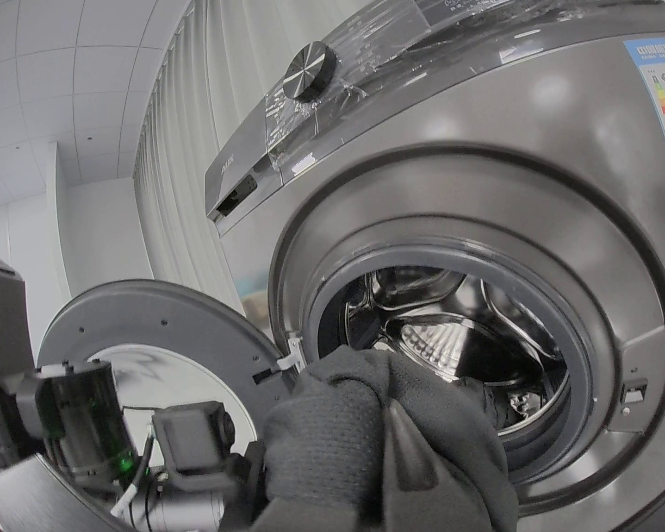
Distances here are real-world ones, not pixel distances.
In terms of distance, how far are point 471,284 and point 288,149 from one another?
1.285 ft

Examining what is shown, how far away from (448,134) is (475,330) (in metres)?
0.45

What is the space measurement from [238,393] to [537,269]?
1.195 ft

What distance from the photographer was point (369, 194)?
7.94 inches

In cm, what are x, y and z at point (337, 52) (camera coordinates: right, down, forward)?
(-0.2, -18.9, 17.1)

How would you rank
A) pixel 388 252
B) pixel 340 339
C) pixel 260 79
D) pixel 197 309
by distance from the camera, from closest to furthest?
1. pixel 388 252
2. pixel 197 309
3. pixel 340 339
4. pixel 260 79

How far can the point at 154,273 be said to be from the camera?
3.21 metres

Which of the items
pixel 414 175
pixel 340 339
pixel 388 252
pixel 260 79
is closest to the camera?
pixel 414 175

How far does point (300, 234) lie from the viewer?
0.27 m

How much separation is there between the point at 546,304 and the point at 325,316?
22.6 cm

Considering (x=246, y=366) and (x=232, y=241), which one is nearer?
(x=246, y=366)

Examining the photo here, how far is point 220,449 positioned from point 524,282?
208 millimetres

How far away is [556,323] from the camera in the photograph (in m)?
0.12

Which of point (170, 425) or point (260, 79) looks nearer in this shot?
point (170, 425)

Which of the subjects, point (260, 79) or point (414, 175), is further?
point (260, 79)

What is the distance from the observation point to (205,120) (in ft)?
3.76

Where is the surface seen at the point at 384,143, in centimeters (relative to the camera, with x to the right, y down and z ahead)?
(3.7, -9.3, 16.8)

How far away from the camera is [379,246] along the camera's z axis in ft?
0.67

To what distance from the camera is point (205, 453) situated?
9.5 centimetres

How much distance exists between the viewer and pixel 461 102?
125mm

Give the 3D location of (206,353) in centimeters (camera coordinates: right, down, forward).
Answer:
(-16.9, 11.4, 29.2)

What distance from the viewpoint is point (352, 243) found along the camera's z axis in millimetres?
229

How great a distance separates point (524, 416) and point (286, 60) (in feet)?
4.11
